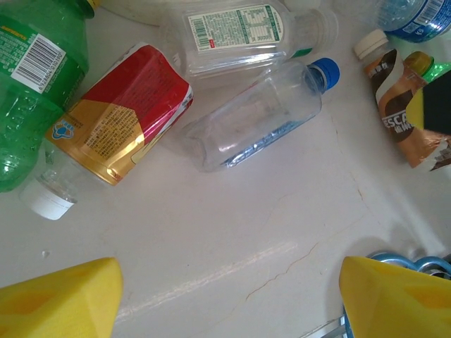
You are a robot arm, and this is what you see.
Q1. Which way, left or right, should you tell someone standing in front of the camera and facing it to turn so the green bottle at (44, 66) is straight ahead?
A1. right

Q2. Where would you grab the green bottle at (44, 66), its left or right side, to pull it in toward the middle of the image?
A2. right

